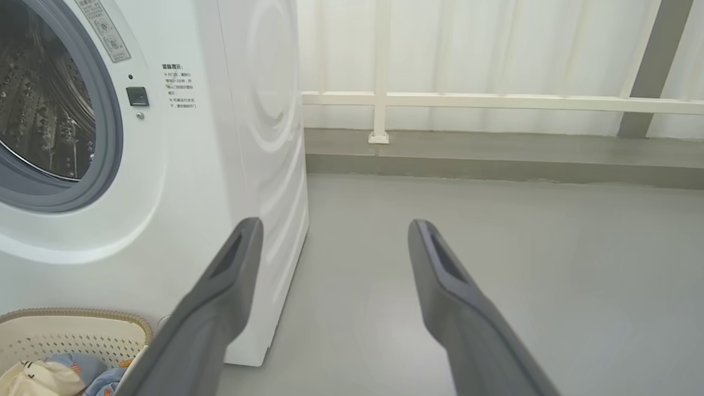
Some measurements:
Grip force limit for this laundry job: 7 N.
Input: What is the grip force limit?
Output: The grip force limit is 7 N.
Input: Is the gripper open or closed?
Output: The gripper is open, with a gap between its fingers.
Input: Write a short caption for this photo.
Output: A gripper beside a washer and a basket of laundry.
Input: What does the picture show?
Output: A gripper's two grey fingers reach over a grey floor beside a white front-loading washing machine, with a laundry basket at the lower left and a pale railing behind.
Input: The point at (552, 325) vs the white railing at (519, 103): is the first one farther from the camera? Reply YES or NO.
Output: NO
